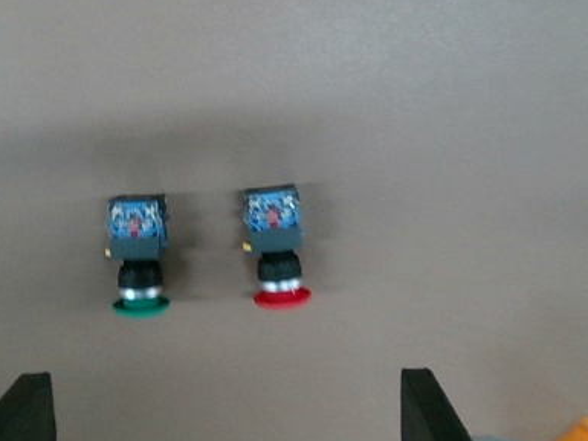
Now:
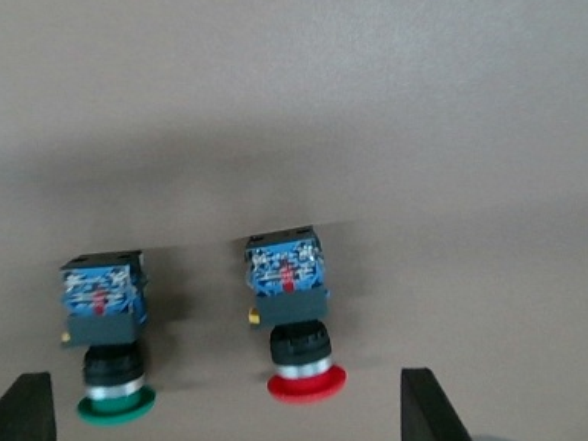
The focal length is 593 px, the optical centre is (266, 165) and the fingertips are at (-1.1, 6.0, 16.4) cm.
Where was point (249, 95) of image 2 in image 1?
[253, 84]
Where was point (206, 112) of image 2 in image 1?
[220, 95]
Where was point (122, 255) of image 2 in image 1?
[153, 196]
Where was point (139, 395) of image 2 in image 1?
[158, 300]
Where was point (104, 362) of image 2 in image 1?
[135, 272]
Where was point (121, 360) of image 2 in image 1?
[147, 272]
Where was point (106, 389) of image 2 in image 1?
[134, 291]
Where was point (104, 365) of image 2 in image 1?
[134, 274]
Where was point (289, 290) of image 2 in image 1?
[274, 227]
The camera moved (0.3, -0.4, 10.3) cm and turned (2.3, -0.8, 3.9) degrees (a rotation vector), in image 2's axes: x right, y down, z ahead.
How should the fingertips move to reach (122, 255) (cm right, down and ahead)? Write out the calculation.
In image 1: (153, 196)
Lens distortion: small
Without the rotation = (153, 196) rotated by (-2.3, 0.8, -3.9) degrees = (164, 227)
Disparity in x = 164 - 122 = 42 px
Pixels from centre = 164 - 266 = -102 px
Depth = (focal length * move right - pixels from centre * move ahead) / disparity = (593 * 0.3 - (-102) * 10.3) / 42 = (177.9 - (-1050.6)) / 42 = 1228.5 / 42 = 29.2 cm
Right of the camera = (x - centre x) * depth / focal length = (122 - 266) * 29.2 / 593 = -7.1 cm
Down from the camera = (y - centre y) * depth / focal length = (255 - 165) * 29.2 / 593 = 4.4 cm
Offset = (right, down, depth) - fingertips = (-7.1, 4.4, 29.2) - (-1.1, 6.0, 16.4) = (-6.0, -1.6, 12.8) cm
Between the fingers? no
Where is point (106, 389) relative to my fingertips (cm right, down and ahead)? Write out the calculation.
In image 1: (134, 291)
Lens distortion: small
Without the rotation = (134, 291) rotated by (-2.3, 0.8, -3.9) degrees = (151, 324)
Disparity in y = 324 - 389 = -65 px
Pixels from centre = 324 - 165 = 159 px
Depth = (focal length * move down - pixels from centre * move ahead) / disparity = (593 * (-0.4) - 159 * 10.3) / (-65) = (-237.2 - 1637.7) / (-65) = -1874.9 / (-65) = 28.8 cm
Right of the camera = (x - centre x) * depth / focal length = (106 - 266) * 28.8 / 593 = -7.8 cm
Down from the camera = (y - centre y) * depth / focal length = (389 - 165) * 28.8 / 593 = 10.9 cm
Offset = (right, down, depth) - fingertips = (-7.8, 10.9, 28.8) - (-1.1, 6.0, 16.4) = (-6.7, 4.9, 12.4) cm
Between the fingers? no
